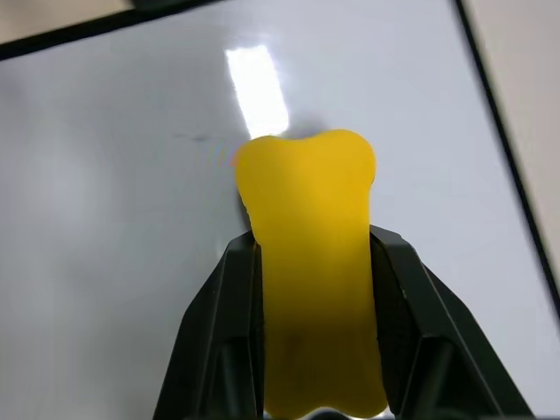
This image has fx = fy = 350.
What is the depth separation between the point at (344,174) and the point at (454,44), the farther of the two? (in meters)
0.026
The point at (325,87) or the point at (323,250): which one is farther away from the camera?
point at (325,87)
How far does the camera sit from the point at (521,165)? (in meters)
0.118
